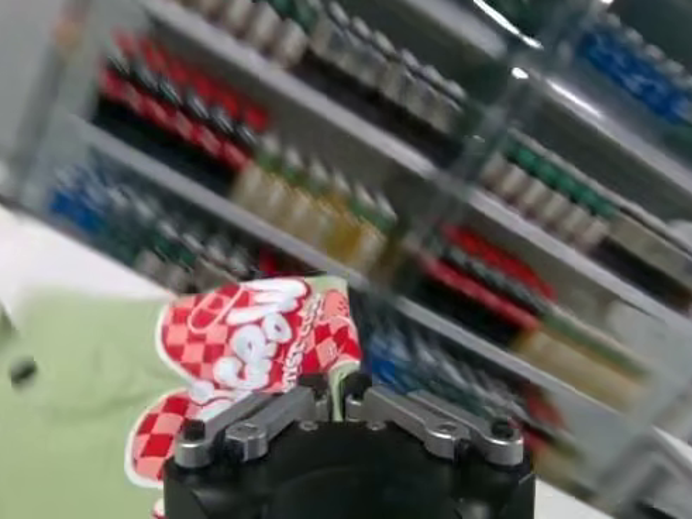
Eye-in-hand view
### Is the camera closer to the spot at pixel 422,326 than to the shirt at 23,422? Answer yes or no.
No.

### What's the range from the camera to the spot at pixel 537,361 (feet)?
Roughly 4.9 feet.

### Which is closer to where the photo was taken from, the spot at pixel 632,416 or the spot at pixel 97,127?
The spot at pixel 97,127.

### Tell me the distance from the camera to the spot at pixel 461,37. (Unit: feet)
About 4.1 feet from the camera.

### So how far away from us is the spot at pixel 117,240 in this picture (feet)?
The spot at pixel 117,240 sits about 4.0 feet away.

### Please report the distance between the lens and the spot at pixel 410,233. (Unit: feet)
Roughly 4.0 feet.

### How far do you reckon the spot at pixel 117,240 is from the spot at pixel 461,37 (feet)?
approx 3.5 feet

